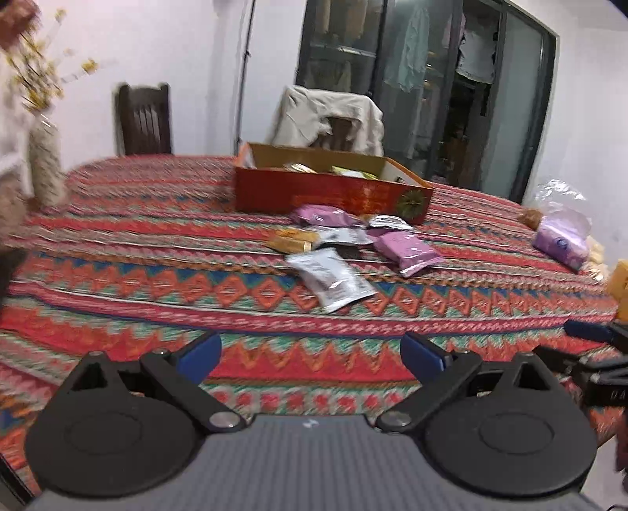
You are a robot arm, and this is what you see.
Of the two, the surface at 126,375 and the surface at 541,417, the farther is the surface at 126,375.
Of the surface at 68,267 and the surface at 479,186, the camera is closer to the surface at 68,267.
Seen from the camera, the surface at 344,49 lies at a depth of 1.90m.
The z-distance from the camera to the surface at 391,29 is 1.72m.
